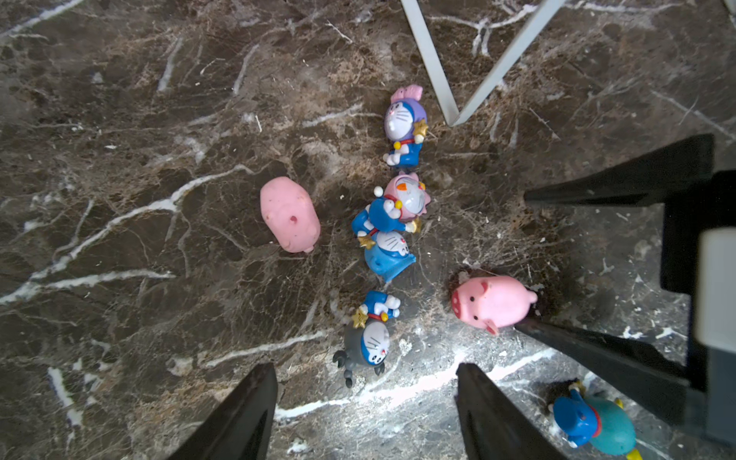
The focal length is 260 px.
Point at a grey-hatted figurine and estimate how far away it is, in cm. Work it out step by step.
Position in the image: (366, 334)
Edge pixels: (344, 343), (383, 360)
Size in pixels = √((383 − 344)² + (360 − 343)²) = 43 px
Real size ≈ 2.5 cm
Depth = focal length × real size ÷ size in pixels = 260 × 2.5 ÷ 43 = 15.1 cm
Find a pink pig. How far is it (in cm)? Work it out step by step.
Position in the image: (287, 208)
Edge pixels: (269, 228), (312, 202)
Size in pixels = √((312 − 269)² + (228 − 202)²) = 50 px
Real size ≈ 3.0 cm
Depth = focal length × real size ÷ size in pixels = 260 × 3.0 ÷ 50 = 15.6 cm
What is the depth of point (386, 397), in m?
0.177
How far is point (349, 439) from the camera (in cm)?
17.2
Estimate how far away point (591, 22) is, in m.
0.219
